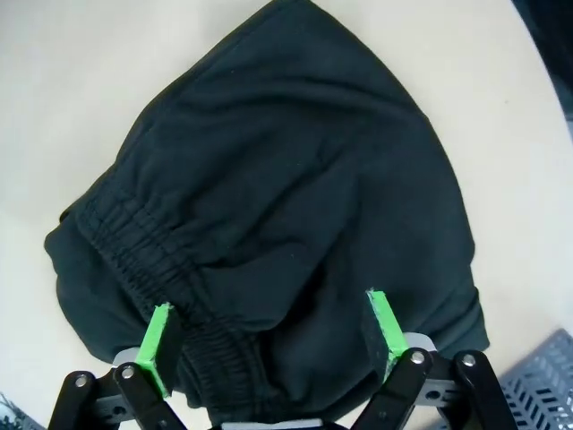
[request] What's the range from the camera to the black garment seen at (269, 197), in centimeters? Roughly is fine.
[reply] around 14 cm
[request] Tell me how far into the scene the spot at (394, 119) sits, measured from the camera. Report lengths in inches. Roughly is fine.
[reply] around 5 in
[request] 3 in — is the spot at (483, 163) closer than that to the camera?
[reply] no
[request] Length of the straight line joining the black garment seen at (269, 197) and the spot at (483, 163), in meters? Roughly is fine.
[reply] around 0.13 m
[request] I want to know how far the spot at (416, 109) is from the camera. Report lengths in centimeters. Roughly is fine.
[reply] around 13 cm
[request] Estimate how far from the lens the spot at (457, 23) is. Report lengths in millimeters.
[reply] around 137 mm
